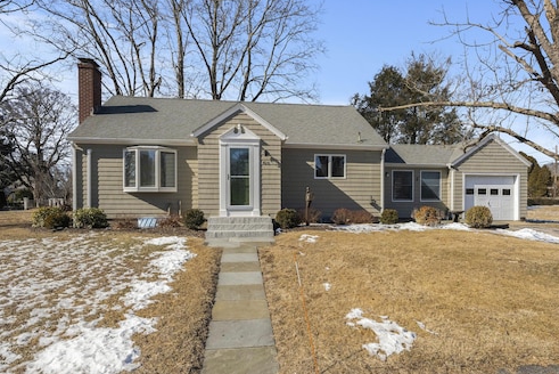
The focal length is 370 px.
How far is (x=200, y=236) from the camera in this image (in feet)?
36.1

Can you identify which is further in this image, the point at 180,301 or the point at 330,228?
the point at 330,228

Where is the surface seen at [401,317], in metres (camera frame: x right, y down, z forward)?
(1.60, 1.71, 4.72)

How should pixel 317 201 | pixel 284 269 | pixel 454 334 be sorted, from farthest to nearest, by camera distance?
pixel 317 201 > pixel 284 269 > pixel 454 334

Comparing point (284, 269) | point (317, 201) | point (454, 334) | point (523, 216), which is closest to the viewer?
point (454, 334)

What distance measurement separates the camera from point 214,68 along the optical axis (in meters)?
27.9

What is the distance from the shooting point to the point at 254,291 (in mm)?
6122

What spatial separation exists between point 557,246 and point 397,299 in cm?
723

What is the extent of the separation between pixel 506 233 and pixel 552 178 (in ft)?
136

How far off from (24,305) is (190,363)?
3233mm

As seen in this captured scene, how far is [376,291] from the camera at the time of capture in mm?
5714

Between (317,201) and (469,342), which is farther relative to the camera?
(317,201)

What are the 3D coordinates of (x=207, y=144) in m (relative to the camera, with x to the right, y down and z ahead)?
(-2.52, -1.49, 13.22)

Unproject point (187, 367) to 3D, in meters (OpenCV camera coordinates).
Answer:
(-0.92, 1.80, 3.62)

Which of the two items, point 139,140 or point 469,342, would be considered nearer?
point 469,342

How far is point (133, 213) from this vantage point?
13.9 meters

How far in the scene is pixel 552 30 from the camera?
23.4ft

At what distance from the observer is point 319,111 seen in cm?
1806

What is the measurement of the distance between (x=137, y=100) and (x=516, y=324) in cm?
1637

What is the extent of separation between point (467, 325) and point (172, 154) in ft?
39.2

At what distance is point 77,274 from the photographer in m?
6.92

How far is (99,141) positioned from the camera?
13.7 metres

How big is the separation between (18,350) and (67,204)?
16.6 m
